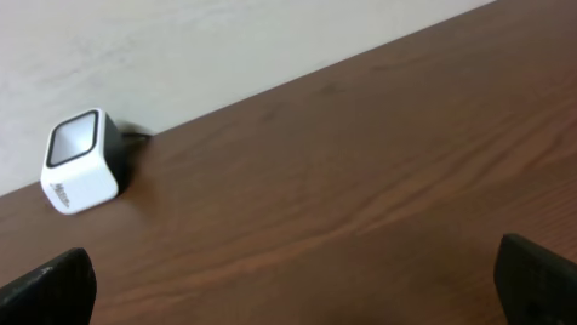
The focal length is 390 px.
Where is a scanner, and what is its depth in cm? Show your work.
Location: (84, 160)
Edge pixels: (40, 179), (124, 144)
Apparent size = √((124 − 40)² + (179 − 144)²) = 91 px
Real size ≈ 11.4 cm
Distance from the camera = focal length × real size / apparent size = 390 × 11.4 / 91 = 48.9 cm
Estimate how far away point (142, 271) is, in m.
0.370
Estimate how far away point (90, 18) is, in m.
0.533
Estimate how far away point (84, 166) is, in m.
0.471
